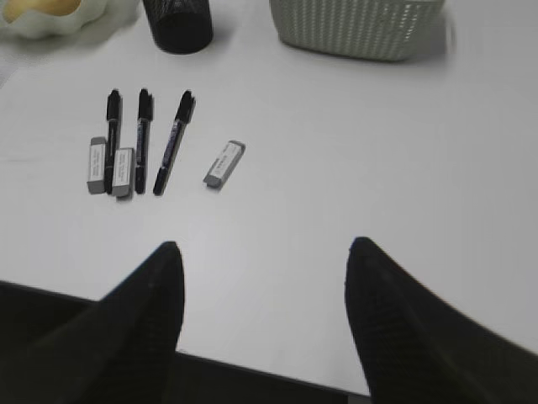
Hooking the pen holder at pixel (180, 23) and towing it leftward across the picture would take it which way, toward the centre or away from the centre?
Away from the centre.

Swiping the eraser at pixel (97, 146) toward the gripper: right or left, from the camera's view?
Right.

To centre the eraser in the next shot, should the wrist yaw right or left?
Left.

